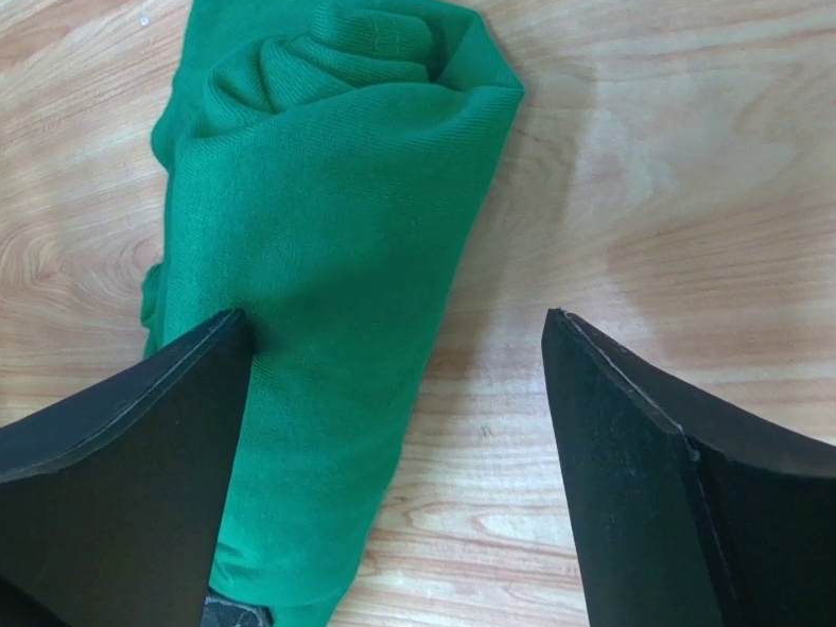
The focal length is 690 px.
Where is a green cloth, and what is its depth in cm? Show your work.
Pixel: (332, 129)
Edges: (165, 239), (436, 332)
Size in the image = √((436 - 165)² + (332 - 239)²) = 287 px
Actual size ≈ 6.8 cm
Distance from the camera = focal length × actual size / size in the image = 690 × 6.8 / 287 = 16.3 cm
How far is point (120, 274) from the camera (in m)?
0.27
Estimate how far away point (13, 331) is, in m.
0.31
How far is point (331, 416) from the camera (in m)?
0.16
